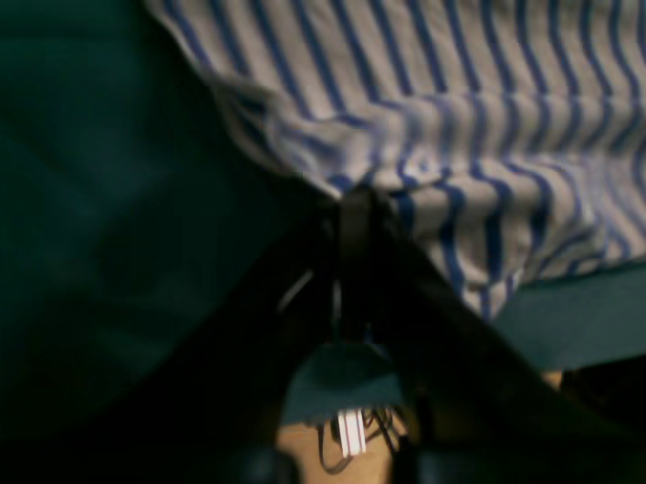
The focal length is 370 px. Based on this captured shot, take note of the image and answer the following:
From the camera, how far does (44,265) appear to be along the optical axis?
0.500 ft

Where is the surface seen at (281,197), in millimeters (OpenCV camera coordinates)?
(-18, -19, 163)

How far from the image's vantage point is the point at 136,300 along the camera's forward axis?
6.24 inches

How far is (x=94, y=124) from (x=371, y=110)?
0.368 feet

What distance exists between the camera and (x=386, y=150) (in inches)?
6.15

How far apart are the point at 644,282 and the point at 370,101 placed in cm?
18.7

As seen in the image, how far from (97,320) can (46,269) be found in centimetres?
2.8

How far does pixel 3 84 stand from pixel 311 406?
7.09 inches

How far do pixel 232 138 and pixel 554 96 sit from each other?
6.31 inches

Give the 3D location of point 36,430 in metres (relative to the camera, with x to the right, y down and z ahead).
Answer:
(-0.116, 0.077, 0.155)

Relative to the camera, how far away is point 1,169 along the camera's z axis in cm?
14.9

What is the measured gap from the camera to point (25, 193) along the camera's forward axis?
15.0cm

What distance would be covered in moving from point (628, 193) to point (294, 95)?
188 mm

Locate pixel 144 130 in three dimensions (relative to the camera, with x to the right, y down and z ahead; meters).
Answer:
(-0.072, -0.045, 0.155)

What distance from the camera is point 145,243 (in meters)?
0.16

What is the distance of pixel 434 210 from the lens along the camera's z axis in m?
0.15

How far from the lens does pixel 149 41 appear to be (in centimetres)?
15.4

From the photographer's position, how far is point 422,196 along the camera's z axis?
0.15 m
